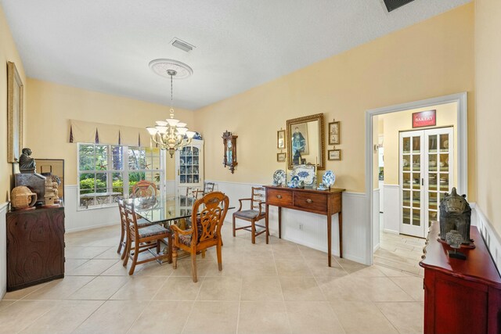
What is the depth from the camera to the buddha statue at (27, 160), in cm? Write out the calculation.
Edges: (27, 147), (27, 173)
Actual size parallel to the image plane ≈ 31.6 cm
Size in the image = 173 - 147 = 26 px
Focal length ≈ 210 px
Distance = focal length × actual size / size in the image = 210 × 31.6 / 26 = 255.2 cm
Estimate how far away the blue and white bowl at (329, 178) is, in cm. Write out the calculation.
Edges: (329, 170), (329, 188)
Actual size parallel to the image plane ≈ 25.8 cm
Size in the image = 188 - 170 = 18 px
Distance = focal length × actual size / size in the image = 210 × 25.8 / 18 = 301.0 cm
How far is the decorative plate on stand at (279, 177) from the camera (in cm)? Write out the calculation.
Edges: (279, 169), (279, 185)
Actual size parallel to the image plane ≈ 28.8 cm
Size in the image = 185 - 169 = 16 px
Distance = focal length × actual size / size in the image = 210 × 28.8 / 16 = 378.0 cm
